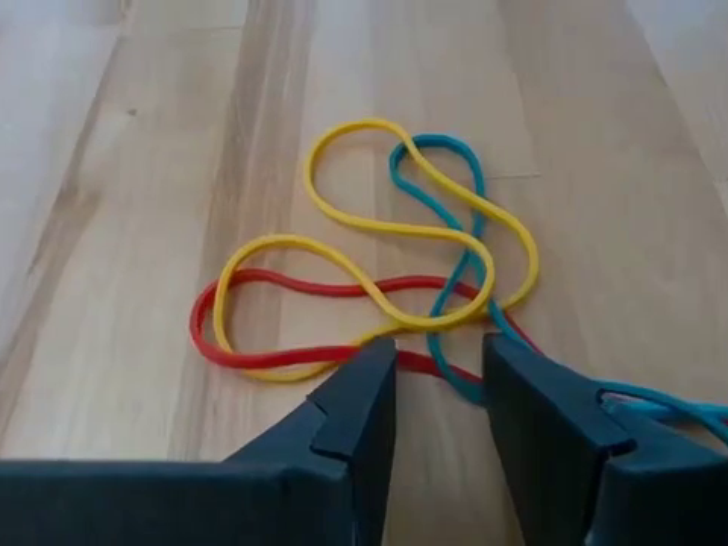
What's the depth of the spot at (709, 50) in this frame? Roughly is fine.
15 cm
how far is the spot at (709, 50) from the spot at (560, 108) in real life
Roughly is fine.
6 cm
How much is the distance from the spot at (414, 298) to the spot at (604, 285)? Roughly is fine.
5 cm
Say the depth of the spot at (630, 167). Roughly is fine.
13 cm
distance the spot at (630, 167) and the spot at (405, 431)
Roughly is fine.
9 cm
how far away is the spot at (329, 243) from the camera in this shot
Roughly is fine.
13 cm
distance camera the spot at (560, 108)
Roughly is fine.
14 cm
